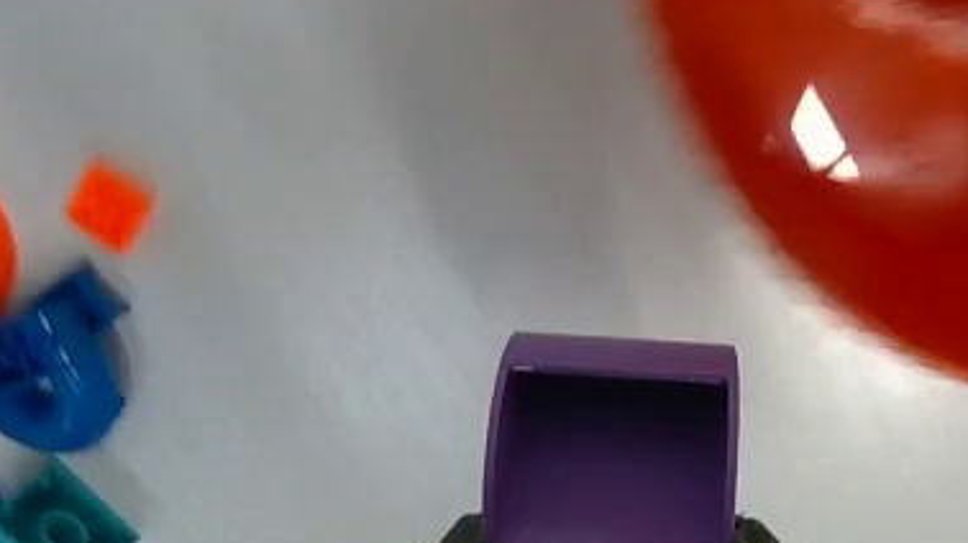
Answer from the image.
which is bigger, the small orange brick at (x=108, y=208) or the purple plastic brick at (x=608, y=493), in real life?
=> purple plastic brick
In the image, does the purple plastic brick at (x=608, y=493) appear up or down from the small orange brick at (x=108, y=208)?
=> down
If the robot picked up the small orange brick at (x=108, y=208), which horizontal direction would it need to carry it to reach the purple plastic brick at (x=608, y=493)?
=> right
To get to the purple plastic brick at (x=608, y=493), which way along the depth axis does the small orange brick at (x=108, y=208) move, closer to the camera or farther from it?
=> closer
